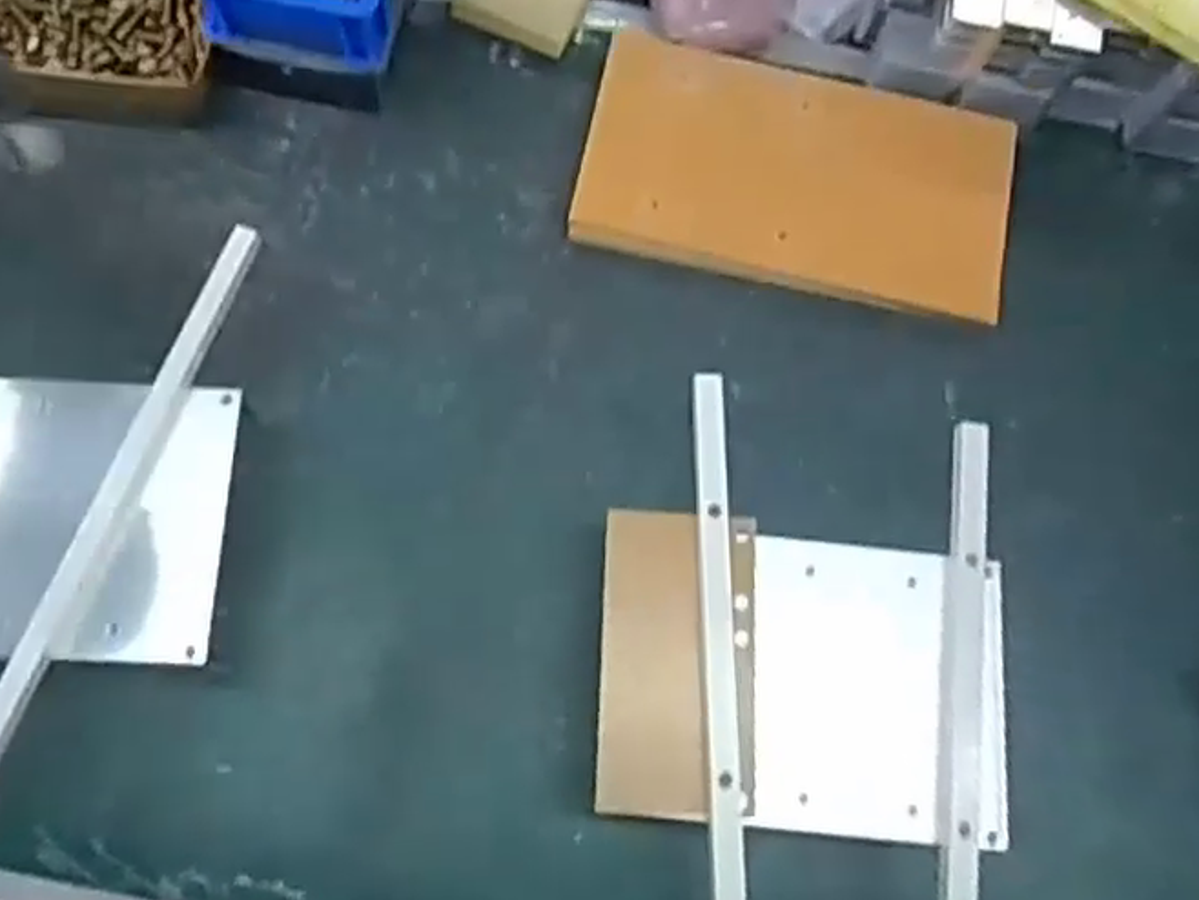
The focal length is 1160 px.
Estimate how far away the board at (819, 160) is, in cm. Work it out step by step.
Edges: (585, 134), (1008, 229)
True span ≈ 23.0 cm
Span in pixels = √((1008 - 585)² + (229 - 134)²) = 434 px
Distance = focal length × true span / span in pixels = 1160 × 23.0 / 434 = 61.5 cm
